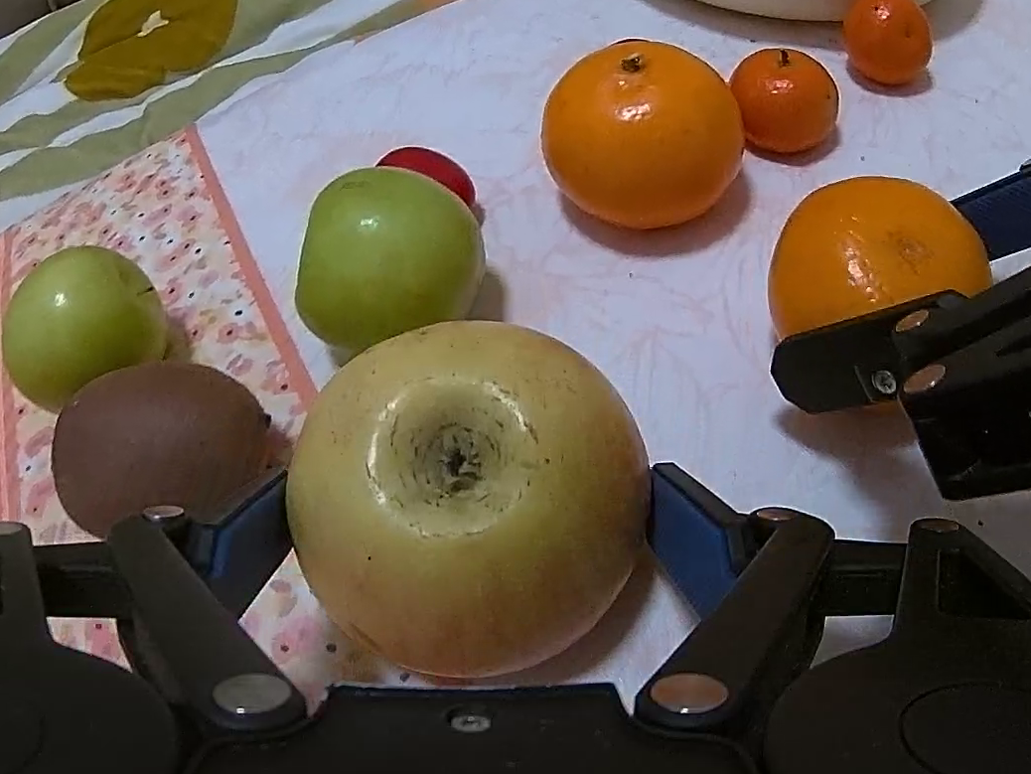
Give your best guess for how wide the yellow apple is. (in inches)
Somewhere near 2.6 in.

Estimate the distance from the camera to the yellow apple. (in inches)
Its depth is about 4.7 in.

